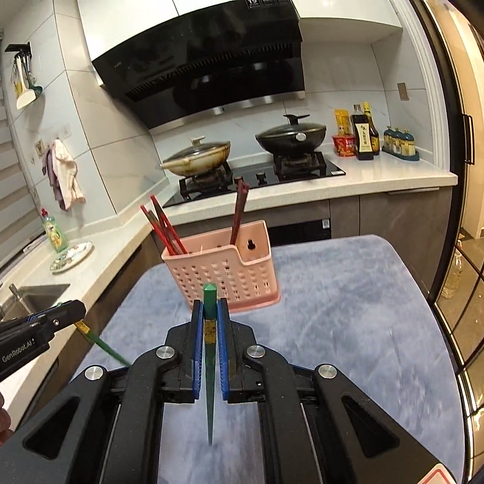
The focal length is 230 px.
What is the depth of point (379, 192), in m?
0.642
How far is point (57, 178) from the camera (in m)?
0.798
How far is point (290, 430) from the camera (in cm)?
4.3
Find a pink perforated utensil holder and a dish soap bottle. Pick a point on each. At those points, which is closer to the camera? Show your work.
Pink perforated utensil holder: at (241, 271), depth ~ 38.8 cm
Dish soap bottle: at (59, 242), depth ~ 92.4 cm
Depths: 38.8 < 92.4
Closer: pink perforated utensil holder
